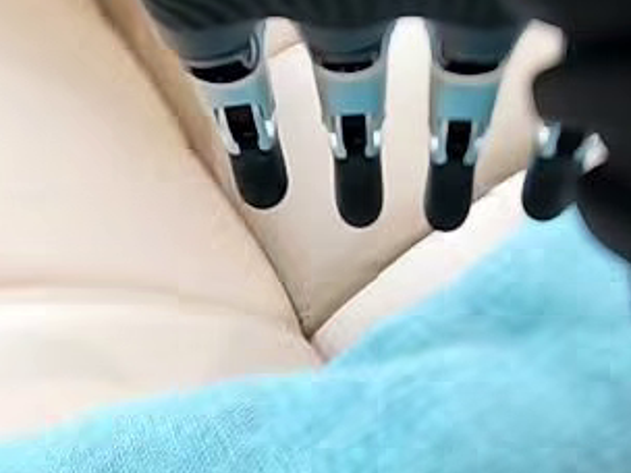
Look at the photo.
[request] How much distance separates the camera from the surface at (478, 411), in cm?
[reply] 18.3 cm
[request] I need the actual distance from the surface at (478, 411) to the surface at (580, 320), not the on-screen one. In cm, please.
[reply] 4.4 cm
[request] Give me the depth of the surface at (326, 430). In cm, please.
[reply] 19.7 cm
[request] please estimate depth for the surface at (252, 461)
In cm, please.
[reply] 19.4 cm
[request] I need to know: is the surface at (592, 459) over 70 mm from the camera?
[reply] Yep
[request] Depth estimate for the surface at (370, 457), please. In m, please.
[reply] 0.187 m
